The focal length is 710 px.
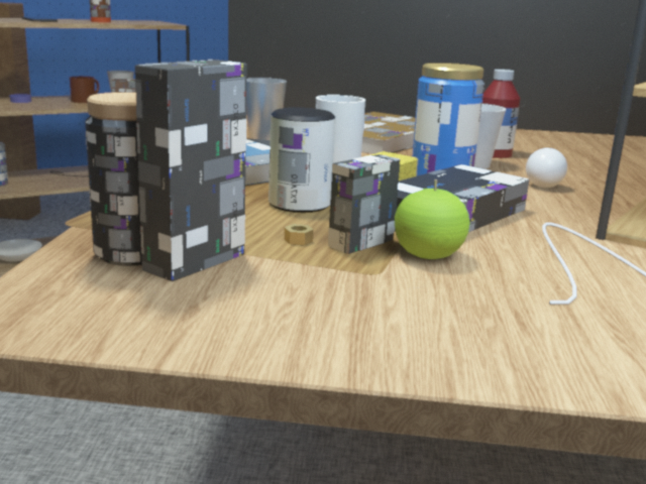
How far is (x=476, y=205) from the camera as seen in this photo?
0.767 meters

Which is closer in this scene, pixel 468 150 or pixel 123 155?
pixel 123 155

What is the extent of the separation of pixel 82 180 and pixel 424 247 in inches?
74.61

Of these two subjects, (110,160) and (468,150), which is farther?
(468,150)

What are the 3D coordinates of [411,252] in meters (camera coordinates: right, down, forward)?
(0.084, 0.010, 0.677)

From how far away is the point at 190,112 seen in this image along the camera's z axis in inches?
22.48

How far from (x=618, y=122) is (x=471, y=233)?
184 mm

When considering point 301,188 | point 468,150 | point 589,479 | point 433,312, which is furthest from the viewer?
point 589,479

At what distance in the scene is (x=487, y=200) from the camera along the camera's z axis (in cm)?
78.2

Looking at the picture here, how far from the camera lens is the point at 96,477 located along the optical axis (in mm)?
1322

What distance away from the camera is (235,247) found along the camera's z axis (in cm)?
65.8

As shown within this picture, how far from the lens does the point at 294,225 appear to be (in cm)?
72.1

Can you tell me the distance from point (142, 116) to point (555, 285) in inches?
15.20

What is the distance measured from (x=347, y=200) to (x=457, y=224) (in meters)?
0.104

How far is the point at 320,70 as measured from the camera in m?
1.416

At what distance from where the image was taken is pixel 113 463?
136.4 cm

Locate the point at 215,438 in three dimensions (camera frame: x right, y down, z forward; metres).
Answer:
(-0.223, 0.406, 1.460)

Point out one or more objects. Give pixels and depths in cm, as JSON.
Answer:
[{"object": "jar", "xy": [447, 116], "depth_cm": 93.1}, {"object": "cup", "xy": [262, 105], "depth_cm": 115.4}, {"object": "box", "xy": [191, 164], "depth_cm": 58.6}]
